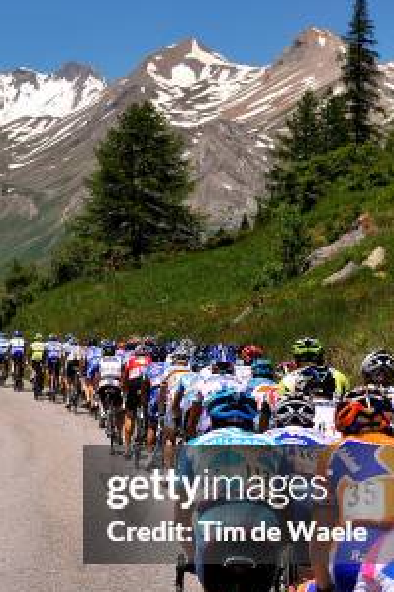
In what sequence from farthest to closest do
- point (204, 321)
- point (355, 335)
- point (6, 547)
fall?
point (204, 321) > point (355, 335) > point (6, 547)

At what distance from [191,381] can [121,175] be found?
6303cm

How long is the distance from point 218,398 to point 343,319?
891 inches

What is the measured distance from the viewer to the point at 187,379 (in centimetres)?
1435

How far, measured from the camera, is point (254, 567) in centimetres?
619

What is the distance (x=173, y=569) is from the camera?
12036 mm

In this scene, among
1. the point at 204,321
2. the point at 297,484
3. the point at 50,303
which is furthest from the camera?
the point at 50,303

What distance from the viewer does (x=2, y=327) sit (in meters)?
75.2

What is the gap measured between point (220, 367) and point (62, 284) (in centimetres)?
6492

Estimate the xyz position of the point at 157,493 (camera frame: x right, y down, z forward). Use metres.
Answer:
(-0.56, 2.81, 16.48)

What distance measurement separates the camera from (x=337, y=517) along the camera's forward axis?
5.93 m

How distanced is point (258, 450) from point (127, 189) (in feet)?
231

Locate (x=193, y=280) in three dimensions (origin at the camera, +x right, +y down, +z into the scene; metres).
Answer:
(-0.20, -0.79, 58.04)

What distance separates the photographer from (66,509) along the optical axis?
51.0 ft

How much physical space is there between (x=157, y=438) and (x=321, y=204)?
38.0 metres

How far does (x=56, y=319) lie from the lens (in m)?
64.2

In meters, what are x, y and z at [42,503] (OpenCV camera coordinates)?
(-2.14, 2.88, 16.03)

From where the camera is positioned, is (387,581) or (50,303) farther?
(50,303)

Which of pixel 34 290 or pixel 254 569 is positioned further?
pixel 34 290

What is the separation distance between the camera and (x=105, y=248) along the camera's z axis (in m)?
76.1

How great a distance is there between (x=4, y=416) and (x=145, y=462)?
1146 centimetres

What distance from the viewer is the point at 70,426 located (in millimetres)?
27453

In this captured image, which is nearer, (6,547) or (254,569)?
(254,569)
